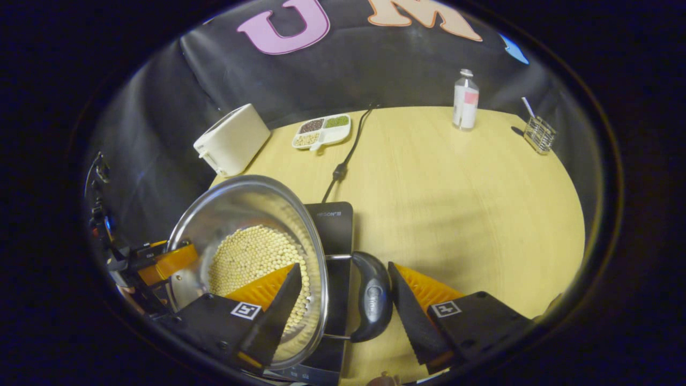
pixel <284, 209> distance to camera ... 18.4 cm
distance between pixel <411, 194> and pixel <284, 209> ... 19.7 cm
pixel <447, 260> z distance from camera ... 18.7 cm
